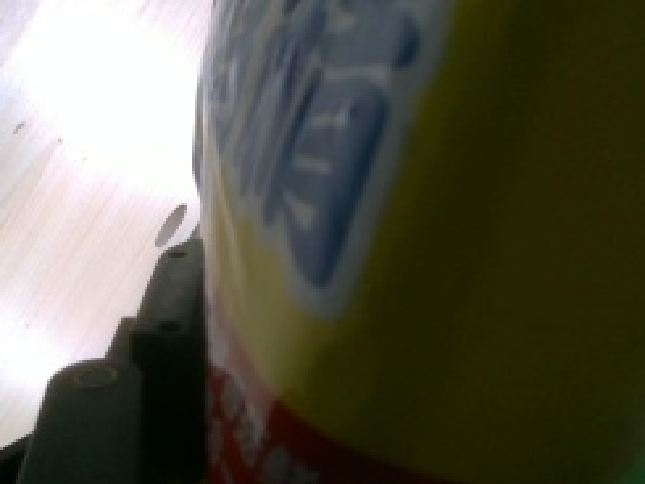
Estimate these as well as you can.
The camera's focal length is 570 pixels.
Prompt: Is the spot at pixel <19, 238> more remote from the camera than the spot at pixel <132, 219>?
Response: No

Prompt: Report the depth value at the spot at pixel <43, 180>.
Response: Estimated at 19.9 centimeters.

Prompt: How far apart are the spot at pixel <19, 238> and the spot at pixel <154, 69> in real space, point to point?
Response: ~8.2 centimeters

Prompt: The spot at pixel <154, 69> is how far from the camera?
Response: I'd estimate 21.5 centimeters.

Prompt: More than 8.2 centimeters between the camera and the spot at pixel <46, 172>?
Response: Yes

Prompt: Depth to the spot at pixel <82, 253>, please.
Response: Its depth is about 22.7 centimeters.

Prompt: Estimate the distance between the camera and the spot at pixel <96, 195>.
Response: It's about 22.0 centimeters away.

